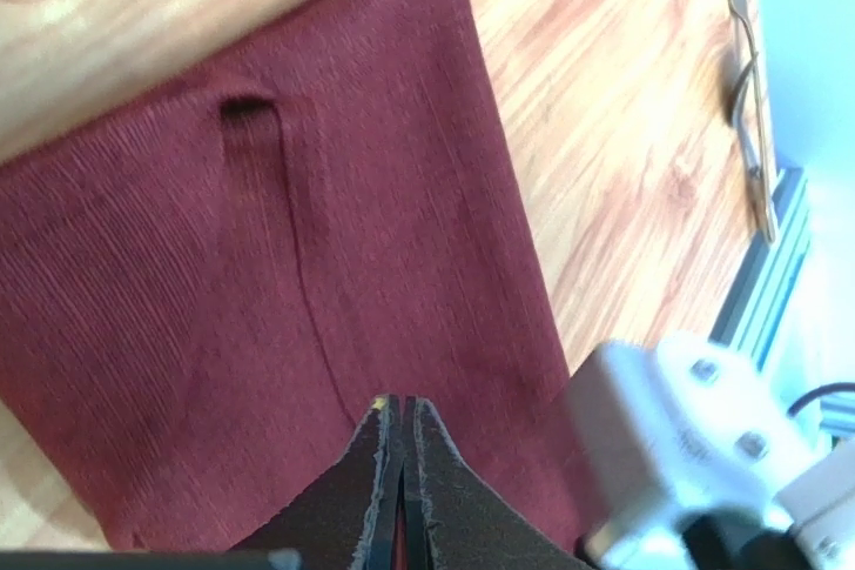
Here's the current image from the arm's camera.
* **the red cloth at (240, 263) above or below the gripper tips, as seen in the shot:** above
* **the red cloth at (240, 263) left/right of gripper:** left
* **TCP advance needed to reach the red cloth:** 48 mm
